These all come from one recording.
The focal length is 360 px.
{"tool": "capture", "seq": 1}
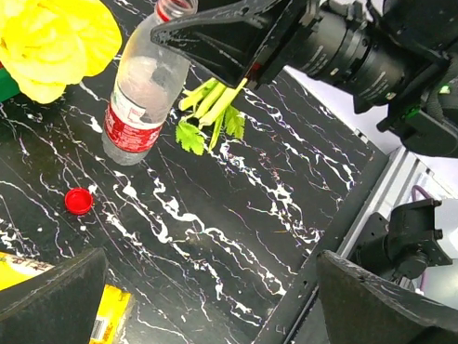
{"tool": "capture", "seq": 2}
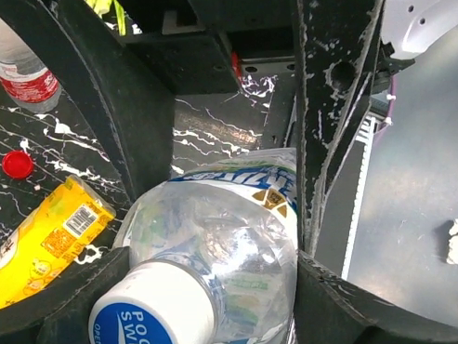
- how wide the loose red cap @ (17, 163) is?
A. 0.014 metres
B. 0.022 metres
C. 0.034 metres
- C.
